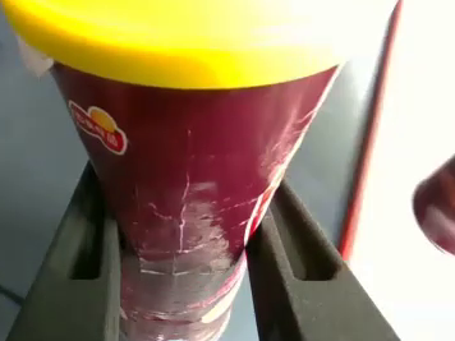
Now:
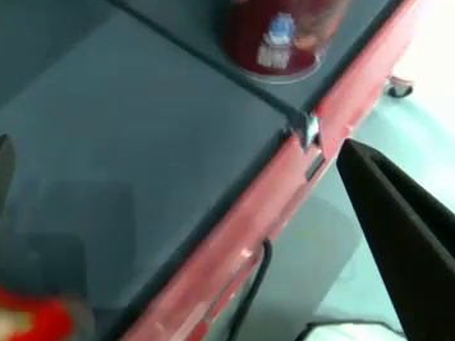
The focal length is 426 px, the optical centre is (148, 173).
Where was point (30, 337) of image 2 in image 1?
out of view
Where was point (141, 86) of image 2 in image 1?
out of view
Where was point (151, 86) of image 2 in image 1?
out of view
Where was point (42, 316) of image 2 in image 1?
out of view
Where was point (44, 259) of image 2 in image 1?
out of view
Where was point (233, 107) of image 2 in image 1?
out of view
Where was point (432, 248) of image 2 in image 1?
on the gripper
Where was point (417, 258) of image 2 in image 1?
on the gripper
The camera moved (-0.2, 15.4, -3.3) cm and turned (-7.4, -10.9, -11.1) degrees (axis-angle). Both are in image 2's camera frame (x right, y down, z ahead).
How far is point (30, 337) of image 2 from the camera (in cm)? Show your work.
In image 1: out of view, so can't triangulate
Estimated depth: about 18.6 cm
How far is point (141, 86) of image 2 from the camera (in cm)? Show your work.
In image 1: out of view, so can't triangulate
Estimated depth: about 26.2 cm
